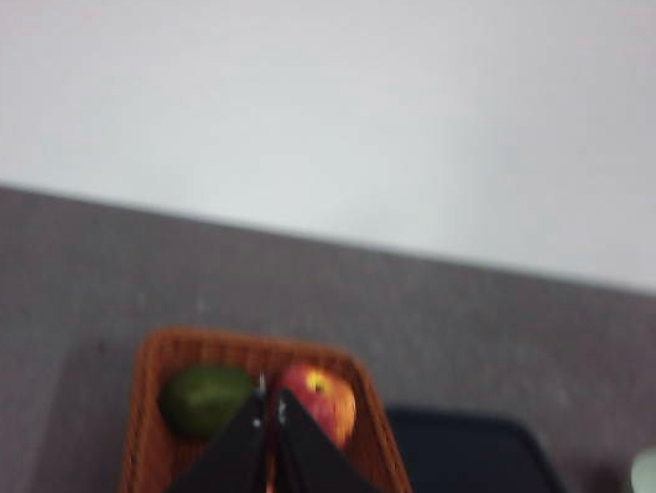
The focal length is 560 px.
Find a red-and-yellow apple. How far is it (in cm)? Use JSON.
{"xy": [322, 392], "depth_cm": 42.8}
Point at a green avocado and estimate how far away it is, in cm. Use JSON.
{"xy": [198, 403], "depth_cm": 42.0}
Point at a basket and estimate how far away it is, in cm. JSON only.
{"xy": [156, 458], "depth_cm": 39.1}
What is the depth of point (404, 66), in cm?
69.2
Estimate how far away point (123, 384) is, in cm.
49.4
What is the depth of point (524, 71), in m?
0.712
